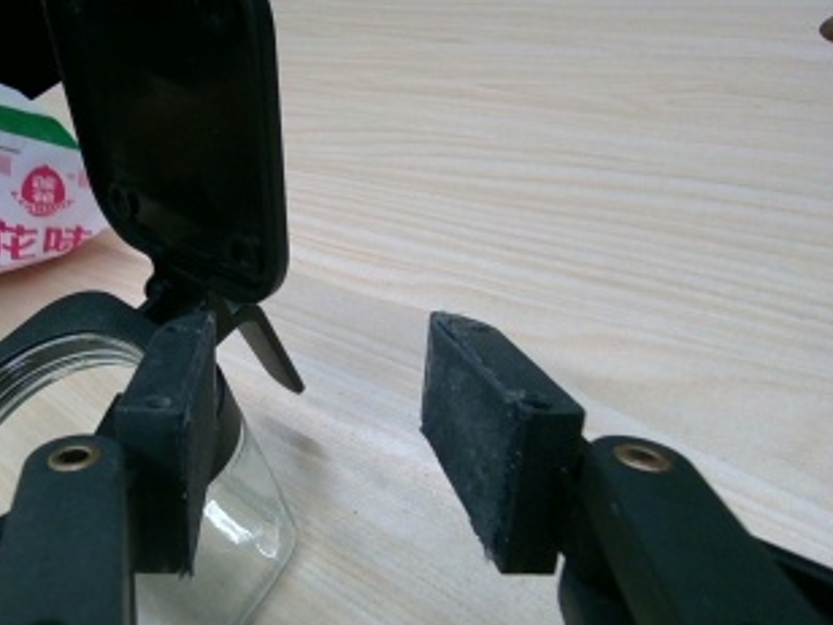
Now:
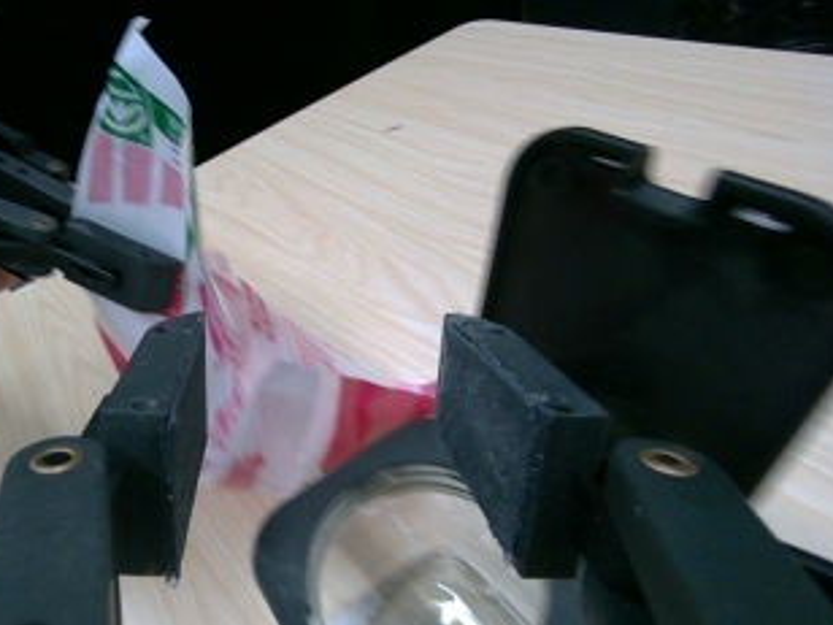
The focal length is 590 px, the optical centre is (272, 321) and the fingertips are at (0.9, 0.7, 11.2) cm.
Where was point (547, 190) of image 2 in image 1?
[75, 11]
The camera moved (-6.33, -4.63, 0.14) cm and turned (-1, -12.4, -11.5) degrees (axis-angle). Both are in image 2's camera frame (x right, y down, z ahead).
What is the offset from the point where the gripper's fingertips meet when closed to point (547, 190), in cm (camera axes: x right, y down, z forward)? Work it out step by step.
In image 1: (75, 11)
Lens distortion: small
With the camera's turn undone = (75, 11) rotated by (1, 12.4, 11.5) degrees = (271, -11)
Parallax in x = 271 - 547 = -276 px
Pixels from centre = 271 - 272 = -1 px
Depth = (focal length · move right - pixels from centre · move ahead) / parallax = (590 · (-6.33) - (-1) · 0.14) / (-276) = (-3734.7 - (-0.14)) / (-276) = -3734.56 / (-276) = 13.5 cm
Right of the camera = (x - centre x) · depth / focal length = (547 - 272) · 13.5 / 590 = 6.3 cm
Down from the camera = (y - centre y) · depth / focal length = (190 - 321) · 13.5 / 590 = -3.0 cm
Offset = (right, down, depth) - fingertips = (6.3, -3.0, 13.5) - (0.9, 0.7, 11.2) = (5.4, -3.7, 2.3) cm
Between the fingers? no
